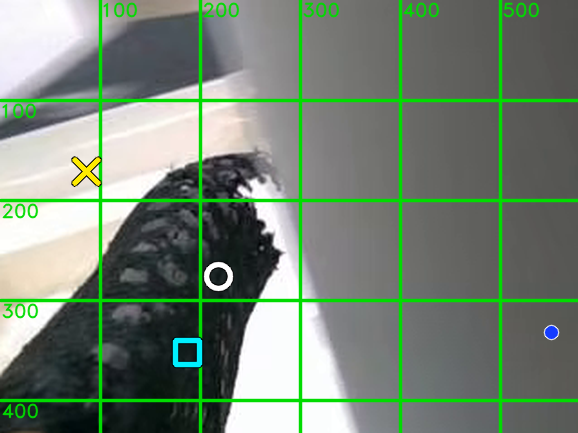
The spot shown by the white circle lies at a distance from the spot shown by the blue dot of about 4.2 cm.
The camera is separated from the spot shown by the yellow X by 49.3 cm.
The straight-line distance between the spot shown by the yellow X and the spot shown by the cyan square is 44.1 cm.
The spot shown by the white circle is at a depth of 8.1 cm.
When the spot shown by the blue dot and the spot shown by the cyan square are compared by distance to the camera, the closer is the spot shown by the blue dot.
